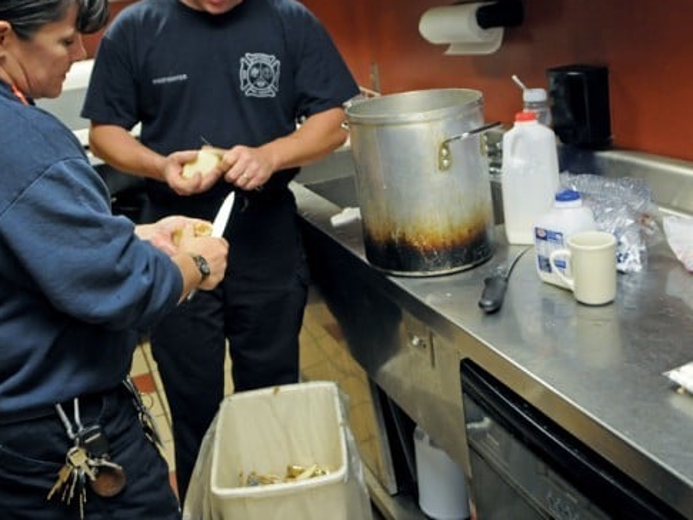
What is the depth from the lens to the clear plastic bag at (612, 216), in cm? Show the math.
Edge pixels: (567, 172), (636, 272)
Real size across the view ≈ 24.5 cm
Size in the image = √((636 − 567)² + (272 − 172)²) = 121 px
Focal length ≈ 760 px
Distance from the camera = focal length × real size / size in the image = 760 × 24.5 / 121 = 153.9 cm
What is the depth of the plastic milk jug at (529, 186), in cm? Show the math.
Edge pixels: (527, 110), (527, 245)
Real size across the view ≈ 28.1 cm
Size in the image = 245 − 110 = 135 px
Distance from the camera = focal length × real size / size in the image = 760 × 28.1 / 135 = 158.2 cm
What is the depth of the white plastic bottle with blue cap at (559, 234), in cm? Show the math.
Edge pixels: (577, 190), (543, 282)
Real size across the view ≈ 17.5 cm
Size in the image = √((577 − 543)² + (282 − 190)²) = 98 px
Distance from the camera = focal length × real size / size in the image = 760 × 17.5 / 98 = 135.7 cm
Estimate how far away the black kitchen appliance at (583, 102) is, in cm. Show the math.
Edge pixels: (581, 64), (581, 150)
Real size across the view ≈ 20.9 cm
Size in the image = 150 − 64 = 86 px
Distance from the camera = focal length × real size / size in the image = 760 × 20.9 / 86 = 184.7 cm
